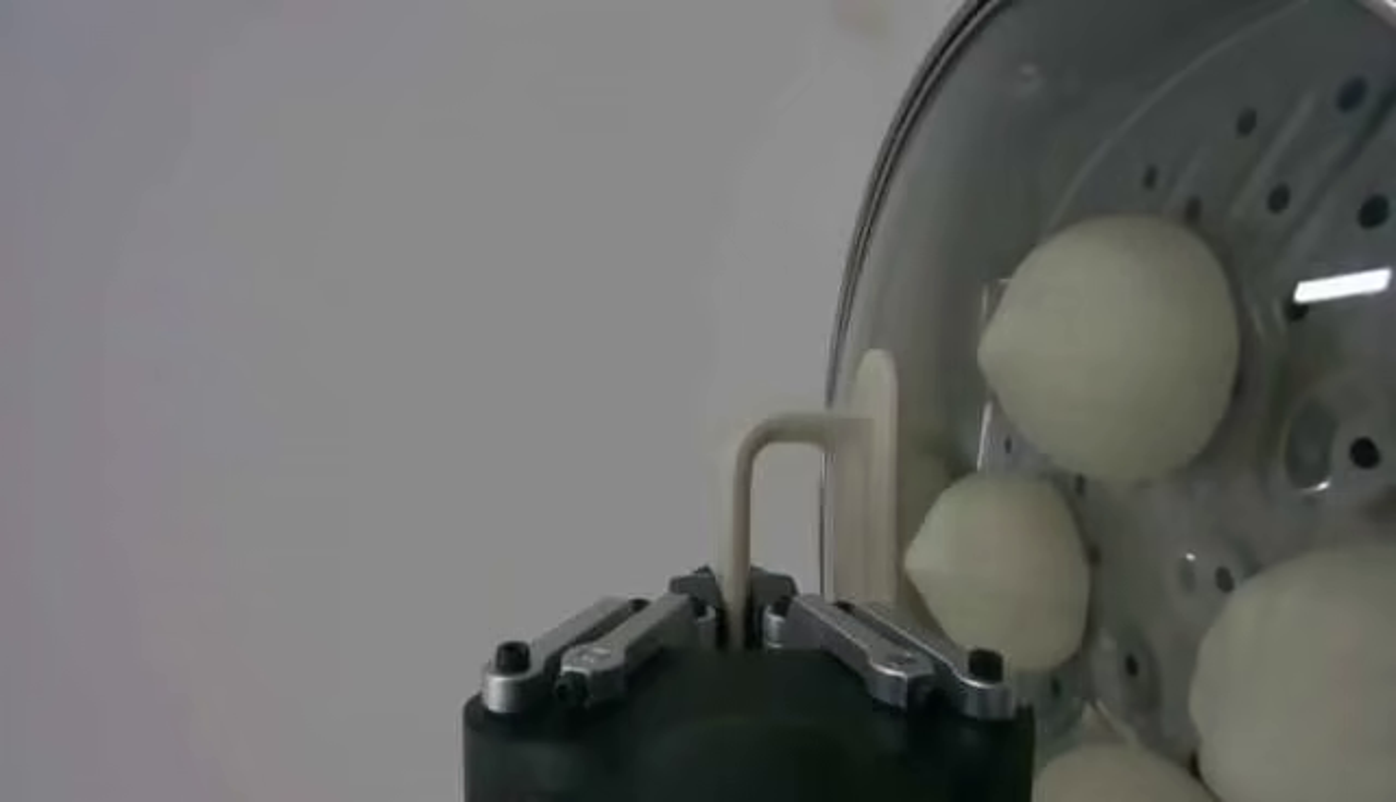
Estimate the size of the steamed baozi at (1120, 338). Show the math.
Real span ≈ 7.7 cm
Edge pixels: (1057, 465), (1177, 225)
Span in the image = √((1177 − 1057)² + (465 − 225)²) = 268 px
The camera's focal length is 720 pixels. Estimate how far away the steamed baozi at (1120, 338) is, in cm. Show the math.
Depth = focal length × real span / span in the image = 720 × 7.7 / 268 = 20.7 cm
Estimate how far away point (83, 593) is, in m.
0.499
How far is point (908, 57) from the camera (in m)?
0.516
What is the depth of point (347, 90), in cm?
48.7
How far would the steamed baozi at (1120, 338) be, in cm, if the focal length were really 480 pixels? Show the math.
Depth = focal length × real span / span in the image = 480 × 7.7 / 268 = 13.8 cm
